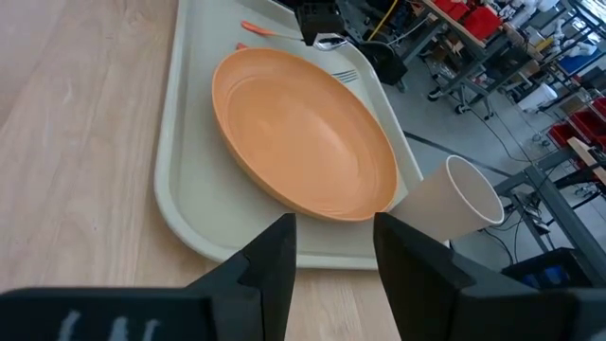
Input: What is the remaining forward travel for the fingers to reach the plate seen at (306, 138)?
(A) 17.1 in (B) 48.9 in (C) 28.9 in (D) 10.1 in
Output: (D) 10.1 in
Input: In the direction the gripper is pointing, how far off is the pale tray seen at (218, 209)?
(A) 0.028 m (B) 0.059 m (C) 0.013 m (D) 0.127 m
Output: (D) 0.127 m
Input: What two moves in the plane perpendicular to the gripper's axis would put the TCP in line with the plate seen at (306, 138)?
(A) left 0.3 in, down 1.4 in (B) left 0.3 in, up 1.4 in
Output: (A) left 0.3 in, down 1.4 in
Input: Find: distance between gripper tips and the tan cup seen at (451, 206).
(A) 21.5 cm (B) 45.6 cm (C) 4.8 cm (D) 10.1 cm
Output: (A) 21.5 cm
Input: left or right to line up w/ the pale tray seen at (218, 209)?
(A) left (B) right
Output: (A) left
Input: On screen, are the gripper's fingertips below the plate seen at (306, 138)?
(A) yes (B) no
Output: (A) yes
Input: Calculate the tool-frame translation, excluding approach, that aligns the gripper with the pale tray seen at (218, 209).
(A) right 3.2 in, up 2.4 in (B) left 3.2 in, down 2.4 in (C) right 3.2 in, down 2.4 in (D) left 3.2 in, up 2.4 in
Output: (B) left 3.2 in, down 2.4 in
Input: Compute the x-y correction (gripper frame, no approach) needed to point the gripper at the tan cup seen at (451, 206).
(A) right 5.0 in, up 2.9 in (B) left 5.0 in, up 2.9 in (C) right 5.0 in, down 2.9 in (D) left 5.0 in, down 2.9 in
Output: (C) right 5.0 in, down 2.9 in
